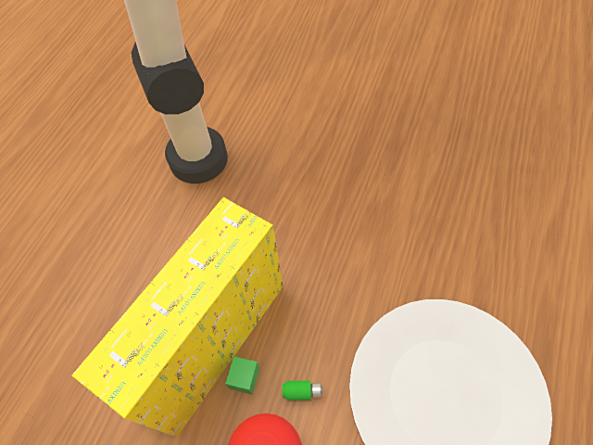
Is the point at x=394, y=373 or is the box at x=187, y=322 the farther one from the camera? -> the point at x=394, y=373
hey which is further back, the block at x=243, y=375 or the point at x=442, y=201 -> the point at x=442, y=201
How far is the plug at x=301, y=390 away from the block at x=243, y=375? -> 71 millimeters
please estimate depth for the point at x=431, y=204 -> 690 millimeters
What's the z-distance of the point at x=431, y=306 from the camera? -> 595 millimeters
